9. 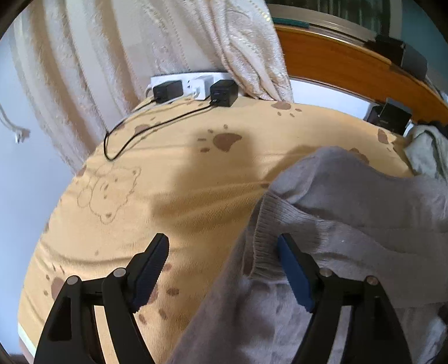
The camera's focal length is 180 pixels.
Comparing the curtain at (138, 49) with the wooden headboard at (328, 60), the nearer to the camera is the wooden headboard.
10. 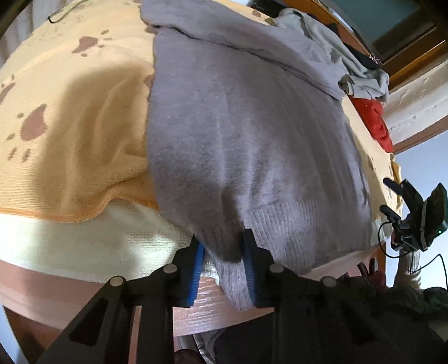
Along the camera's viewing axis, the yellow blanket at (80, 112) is four inches out.
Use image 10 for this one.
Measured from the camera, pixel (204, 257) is four inches away.
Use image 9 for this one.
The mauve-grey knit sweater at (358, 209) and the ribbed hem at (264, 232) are five inches apart.
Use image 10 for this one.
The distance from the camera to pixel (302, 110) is nine inches.
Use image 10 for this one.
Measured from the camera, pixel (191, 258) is three inches away.
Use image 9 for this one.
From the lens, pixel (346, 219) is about six inches away.
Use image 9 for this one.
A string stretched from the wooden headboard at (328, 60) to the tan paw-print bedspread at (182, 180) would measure fourteen inches.
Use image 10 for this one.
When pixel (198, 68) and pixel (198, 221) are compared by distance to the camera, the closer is pixel (198, 221).
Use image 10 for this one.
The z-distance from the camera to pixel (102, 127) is four inches.
